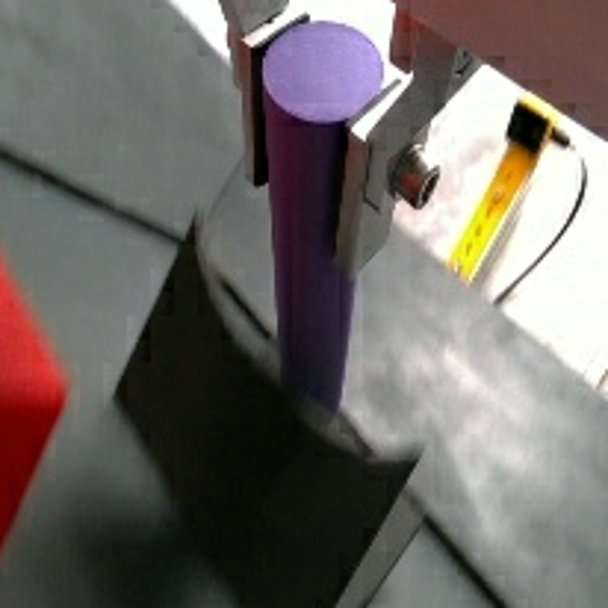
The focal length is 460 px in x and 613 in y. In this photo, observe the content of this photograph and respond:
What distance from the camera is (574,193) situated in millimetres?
558

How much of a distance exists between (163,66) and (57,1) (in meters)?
0.120

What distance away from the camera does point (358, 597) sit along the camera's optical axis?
8.13 inches

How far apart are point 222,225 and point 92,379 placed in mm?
325

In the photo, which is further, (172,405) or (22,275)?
(22,275)

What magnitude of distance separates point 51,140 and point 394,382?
12.83 inches

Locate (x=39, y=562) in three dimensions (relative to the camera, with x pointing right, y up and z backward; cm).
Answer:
(-7.4, -5.4, -12.6)

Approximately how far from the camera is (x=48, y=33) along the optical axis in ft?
1.190

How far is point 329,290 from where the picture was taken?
153mm

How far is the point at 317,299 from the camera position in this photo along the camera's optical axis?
155 mm

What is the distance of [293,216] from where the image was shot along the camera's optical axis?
13.3 cm

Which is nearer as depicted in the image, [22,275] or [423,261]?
[22,275]

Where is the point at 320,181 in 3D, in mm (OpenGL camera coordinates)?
(4, 24, -122)

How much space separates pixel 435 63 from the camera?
0.314 feet

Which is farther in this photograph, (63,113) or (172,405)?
(63,113)

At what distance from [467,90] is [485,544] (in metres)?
0.444

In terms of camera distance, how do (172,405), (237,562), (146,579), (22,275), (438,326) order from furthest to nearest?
(438,326) > (22,275) > (172,405) > (237,562) > (146,579)

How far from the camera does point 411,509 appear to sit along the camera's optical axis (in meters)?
0.240

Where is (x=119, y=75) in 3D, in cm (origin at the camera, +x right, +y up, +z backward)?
(-17.4, 16.2, -42.5)

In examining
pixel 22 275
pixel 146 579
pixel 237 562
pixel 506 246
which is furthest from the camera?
pixel 506 246

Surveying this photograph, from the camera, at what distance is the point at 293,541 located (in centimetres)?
16.1

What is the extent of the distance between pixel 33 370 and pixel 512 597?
1.112 ft

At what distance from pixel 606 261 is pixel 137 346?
530mm
